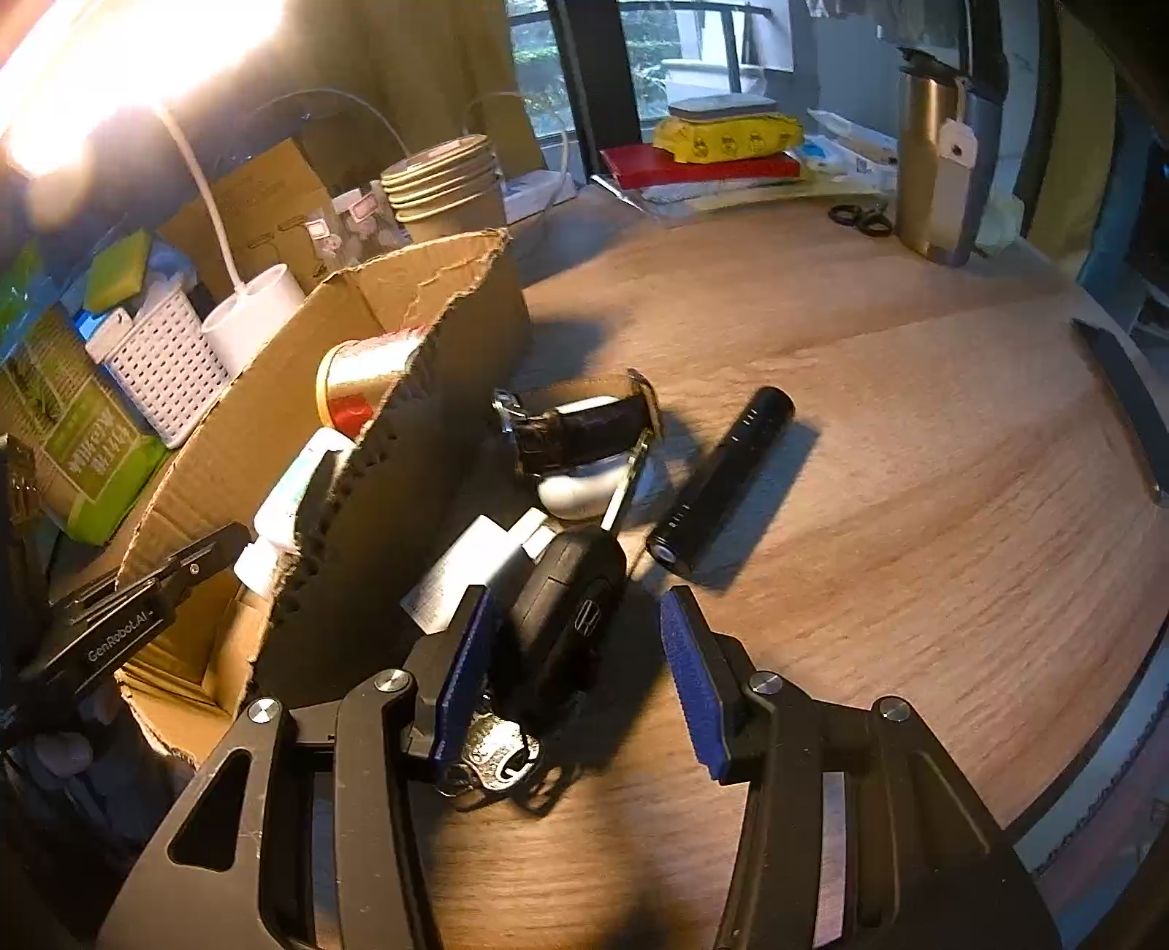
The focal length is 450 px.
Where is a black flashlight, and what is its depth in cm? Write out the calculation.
Position in the image: (724, 483)
Opposite edges: (700, 463), (743, 493)
Size in the image = √((743 − 700)² + (493 − 463)²) = 52 px
Actual size ≈ 1.9 cm
Depth = focal length × actual size ÷ size in the image = 450 × 1.9 ÷ 52 = 16.4 cm
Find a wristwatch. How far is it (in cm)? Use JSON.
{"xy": [578, 432], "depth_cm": 16.1}
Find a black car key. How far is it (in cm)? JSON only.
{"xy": [563, 622], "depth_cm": 12.3}
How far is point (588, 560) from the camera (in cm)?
13.2
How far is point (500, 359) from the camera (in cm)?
21.7
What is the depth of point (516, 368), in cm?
24.0
